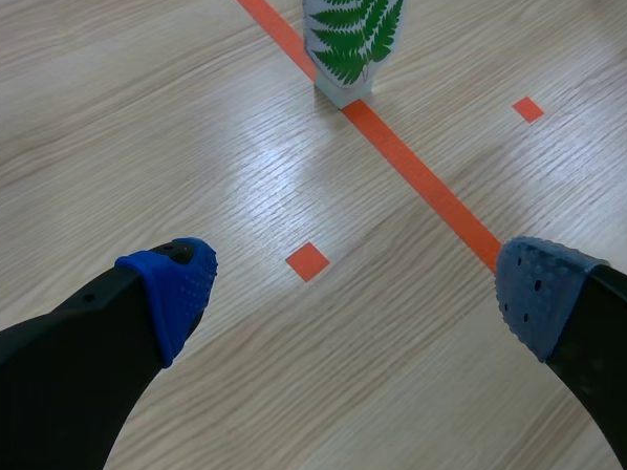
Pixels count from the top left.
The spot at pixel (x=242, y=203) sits 27 centimeters from the camera.
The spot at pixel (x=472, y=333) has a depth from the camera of 24 centimeters.
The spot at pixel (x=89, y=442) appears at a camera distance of 8 centimeters.
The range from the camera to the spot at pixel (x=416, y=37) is 34 centimeters.
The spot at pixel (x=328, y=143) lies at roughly 29 centimeters from the camera.
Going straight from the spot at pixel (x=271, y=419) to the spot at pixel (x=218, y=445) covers 3 centimeters.
